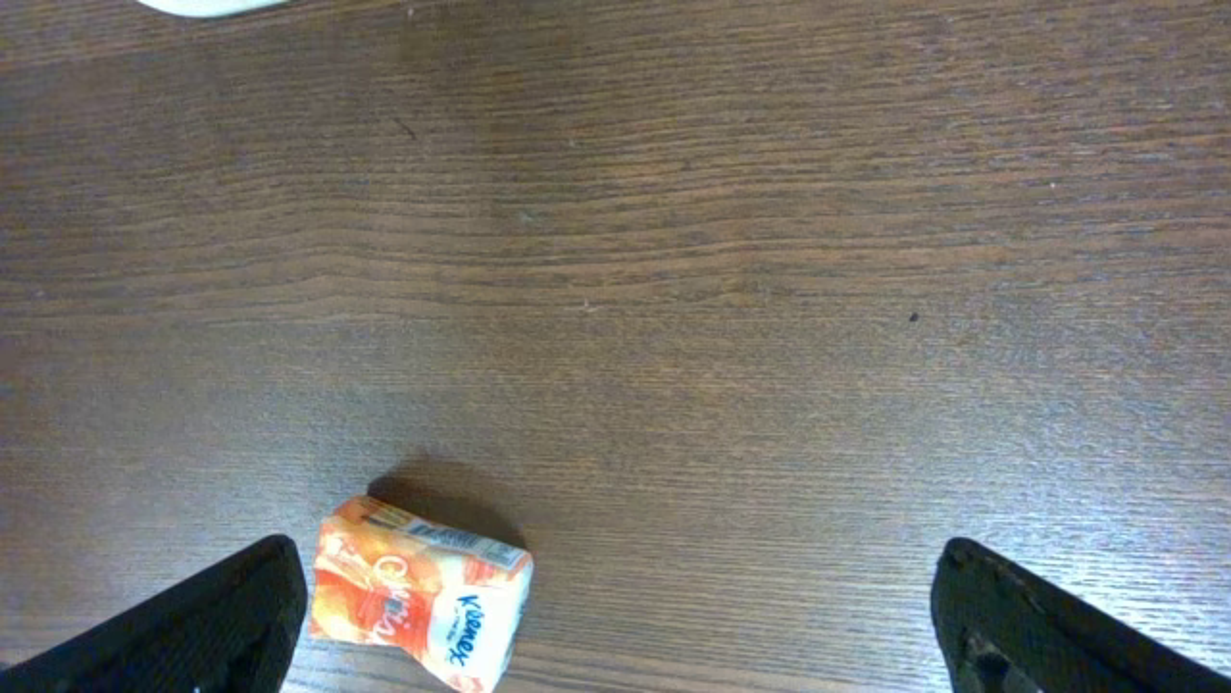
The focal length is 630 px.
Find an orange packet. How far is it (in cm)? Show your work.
Position in the image: (420, 584)
Endpoints: (316, 560), (514, 628)
Apparent size = sqrt((514 - 316)^2 + (628 - 560)^2) = 209 px
Real size ≈ 7.6 cm
Distance = focal length * real size / apparent size = 630 * 7.6 / 209 = 22.9 cm
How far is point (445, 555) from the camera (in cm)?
21.9
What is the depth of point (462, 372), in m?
0.230
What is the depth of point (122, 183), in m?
0.248
